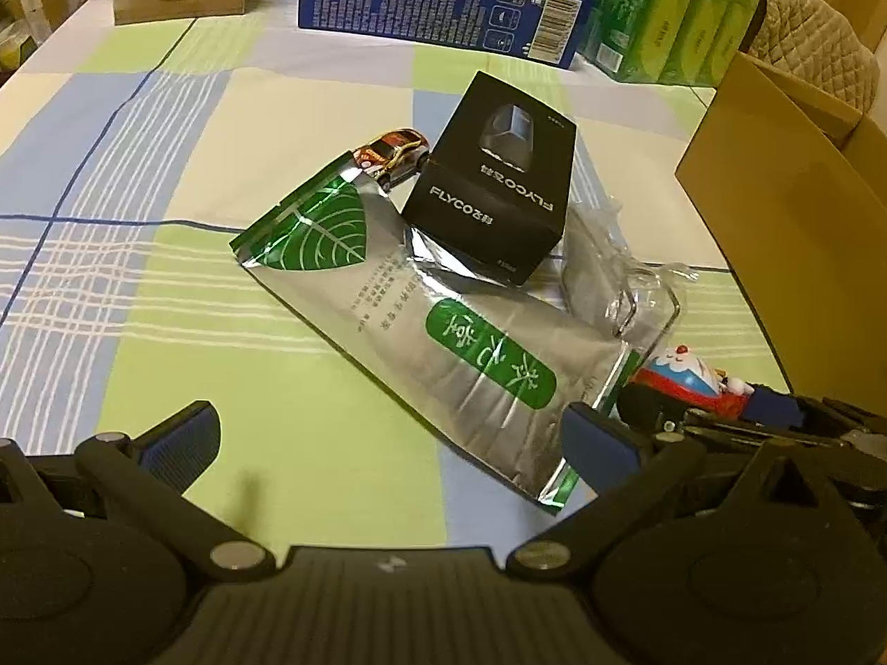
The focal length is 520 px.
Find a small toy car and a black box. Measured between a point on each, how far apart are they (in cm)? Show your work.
Small toy car: pixel (395, 158), depth ≈ 31.3 cm
Black box: pixel (488, 195), depth ≈ 25.6 cm
Offset across the image ≈ 5.6 cm
Depth offset = 31.3 - 25.6 = 5.7 cm
Straight-line distance = √(offset across the image² + depth offset²) = √(5.6² + 5.7²) = 8.0 cm
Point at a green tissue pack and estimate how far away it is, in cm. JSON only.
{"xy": [643, 6], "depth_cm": 44.2}
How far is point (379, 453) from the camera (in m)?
0.211
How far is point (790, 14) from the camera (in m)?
0.532
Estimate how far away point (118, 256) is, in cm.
25.2
